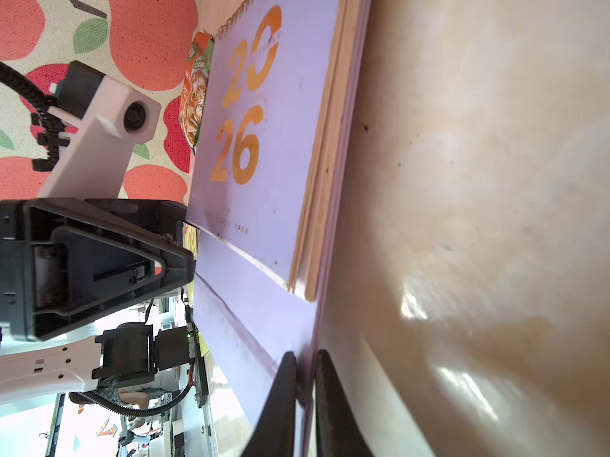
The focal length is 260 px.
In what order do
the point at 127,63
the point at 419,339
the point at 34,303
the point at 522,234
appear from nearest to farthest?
the point at 522,234 → the point at 419,339 → the point at 34,303 → the point at 127,63

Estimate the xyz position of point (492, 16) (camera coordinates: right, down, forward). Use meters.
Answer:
(0.044, -0.047, 0.060)

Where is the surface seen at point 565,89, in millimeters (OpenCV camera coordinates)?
(52, -26, 51)

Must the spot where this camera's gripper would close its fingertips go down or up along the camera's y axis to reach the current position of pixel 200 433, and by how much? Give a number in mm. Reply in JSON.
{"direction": "down", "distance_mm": 299}

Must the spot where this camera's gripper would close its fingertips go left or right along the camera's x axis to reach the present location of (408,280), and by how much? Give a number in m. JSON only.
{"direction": "right", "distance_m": 0.034}

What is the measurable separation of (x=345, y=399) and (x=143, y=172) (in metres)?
0.640

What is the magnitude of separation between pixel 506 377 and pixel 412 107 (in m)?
0.071

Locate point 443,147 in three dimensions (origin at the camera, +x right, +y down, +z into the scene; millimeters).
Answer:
(38, -21, 71)

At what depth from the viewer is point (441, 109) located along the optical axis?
0.231 feet

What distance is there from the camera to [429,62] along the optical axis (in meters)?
0.073

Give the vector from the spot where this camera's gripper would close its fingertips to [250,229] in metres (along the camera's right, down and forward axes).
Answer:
(-0.026, -0.048, 0.027)

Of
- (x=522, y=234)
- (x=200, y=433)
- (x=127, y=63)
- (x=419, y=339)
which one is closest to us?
(x=522, y=234)

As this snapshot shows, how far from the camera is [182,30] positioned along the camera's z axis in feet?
1.426

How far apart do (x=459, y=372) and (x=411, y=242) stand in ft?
0.118

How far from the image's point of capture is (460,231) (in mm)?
69

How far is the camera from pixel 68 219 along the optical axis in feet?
0.502

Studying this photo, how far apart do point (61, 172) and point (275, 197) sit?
6.11 inches

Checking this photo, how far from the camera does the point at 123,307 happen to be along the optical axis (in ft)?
0.530

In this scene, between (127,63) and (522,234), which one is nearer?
(522,234)

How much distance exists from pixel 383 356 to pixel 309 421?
0.112 feet

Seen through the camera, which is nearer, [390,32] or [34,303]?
[390,32]

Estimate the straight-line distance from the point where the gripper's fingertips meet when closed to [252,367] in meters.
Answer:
0.046

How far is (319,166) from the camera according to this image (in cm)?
8.8

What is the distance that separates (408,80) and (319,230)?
0.052 m

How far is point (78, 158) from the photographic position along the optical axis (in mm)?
168

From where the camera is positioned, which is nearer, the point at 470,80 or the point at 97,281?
the point at 470,80

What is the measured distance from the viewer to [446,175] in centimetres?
7.1
